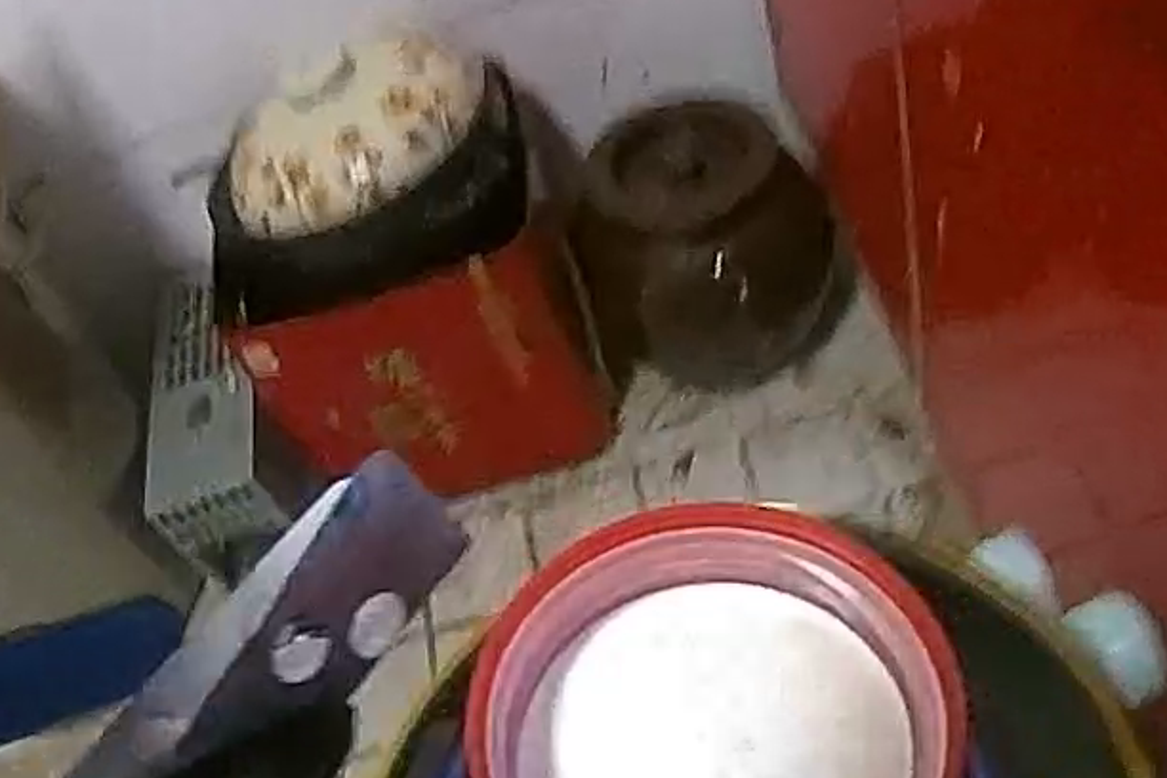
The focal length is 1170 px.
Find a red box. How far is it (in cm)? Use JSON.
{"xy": [464, 372], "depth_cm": 88.3}
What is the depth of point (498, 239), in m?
0.81
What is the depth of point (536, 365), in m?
0.90
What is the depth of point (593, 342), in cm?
95.6
